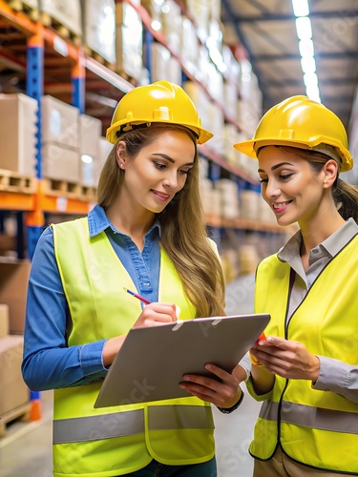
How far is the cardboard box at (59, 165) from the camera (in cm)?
401.6
